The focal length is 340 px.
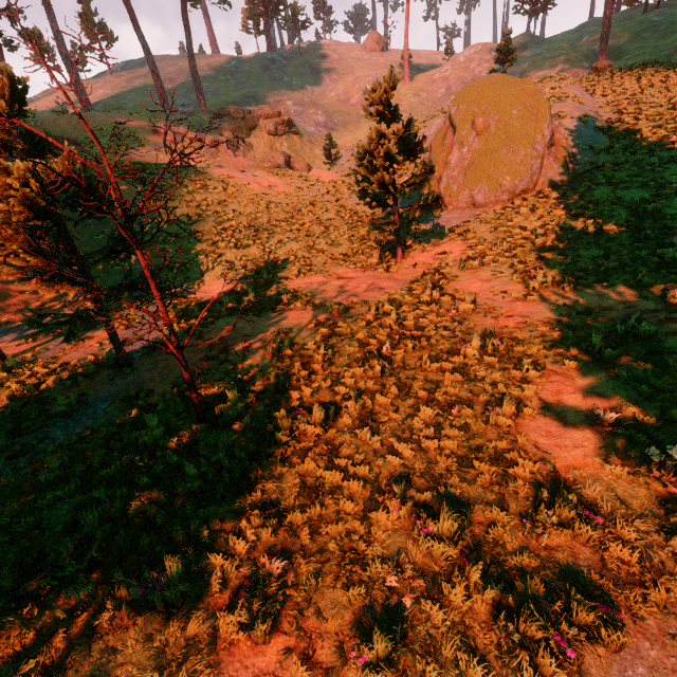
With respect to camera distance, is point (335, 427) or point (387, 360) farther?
point (387, 360)

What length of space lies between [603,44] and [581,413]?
1474 inches

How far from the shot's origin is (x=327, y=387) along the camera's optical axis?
677cm

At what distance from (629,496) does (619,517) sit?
0.38 m

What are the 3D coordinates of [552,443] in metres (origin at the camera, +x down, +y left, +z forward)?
(1.60, -3.25, 5.13)

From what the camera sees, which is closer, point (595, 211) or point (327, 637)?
point (327, 637)

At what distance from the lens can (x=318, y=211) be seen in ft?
63.3

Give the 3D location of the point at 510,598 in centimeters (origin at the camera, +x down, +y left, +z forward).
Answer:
(261, -173, 340)

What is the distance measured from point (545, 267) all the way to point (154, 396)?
11.0m

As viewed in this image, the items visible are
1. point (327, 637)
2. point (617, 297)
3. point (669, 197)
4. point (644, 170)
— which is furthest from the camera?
point (644, 170)

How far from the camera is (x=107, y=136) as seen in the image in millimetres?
26484

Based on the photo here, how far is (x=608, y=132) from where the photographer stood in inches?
612

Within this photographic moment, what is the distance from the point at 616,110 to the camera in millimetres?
17812

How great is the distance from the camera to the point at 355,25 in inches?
3132

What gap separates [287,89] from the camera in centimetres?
4938

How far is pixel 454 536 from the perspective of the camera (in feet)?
13.2

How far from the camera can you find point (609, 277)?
8.78 metres

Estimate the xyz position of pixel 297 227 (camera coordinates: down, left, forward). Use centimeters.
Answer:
(-567, 209, 1738)

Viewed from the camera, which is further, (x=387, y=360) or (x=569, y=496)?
(x=387, y=360)

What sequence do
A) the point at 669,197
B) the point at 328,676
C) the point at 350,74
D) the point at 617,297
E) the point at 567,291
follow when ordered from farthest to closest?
the point at 350,74, the point at 669,197, the point at 567,291, the point at 617,297, the point at 328,676

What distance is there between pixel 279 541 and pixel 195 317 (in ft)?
29.5

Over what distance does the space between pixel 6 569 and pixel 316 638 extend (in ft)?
13.1

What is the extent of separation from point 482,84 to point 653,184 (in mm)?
8181
